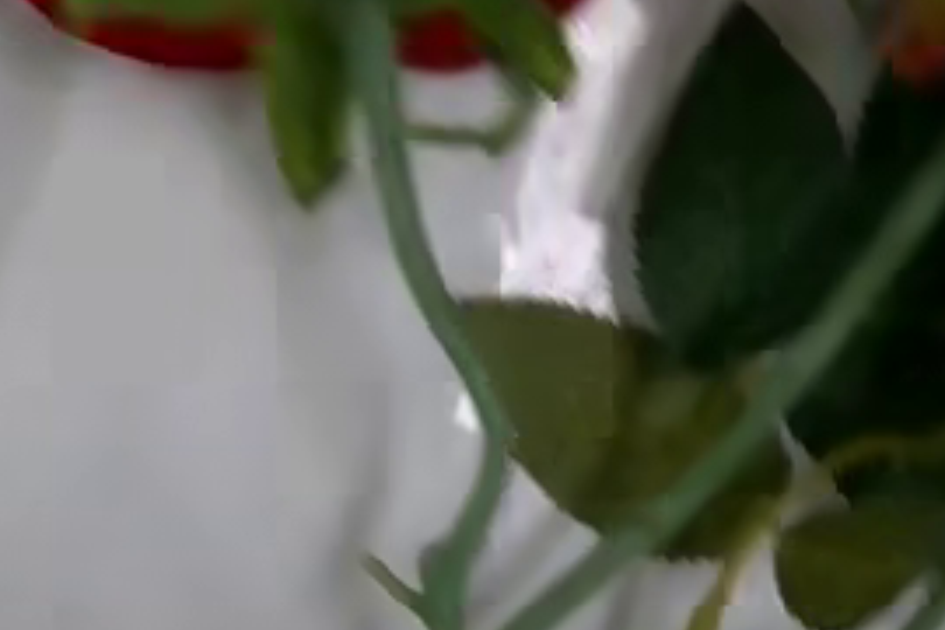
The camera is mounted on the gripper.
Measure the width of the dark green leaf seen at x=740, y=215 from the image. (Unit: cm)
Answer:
About 3.1 centimeters across.
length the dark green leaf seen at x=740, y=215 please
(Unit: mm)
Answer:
My estimate is 44 millimeters.
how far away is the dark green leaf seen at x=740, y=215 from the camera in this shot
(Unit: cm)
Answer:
Approximately 20.6 centimeters.
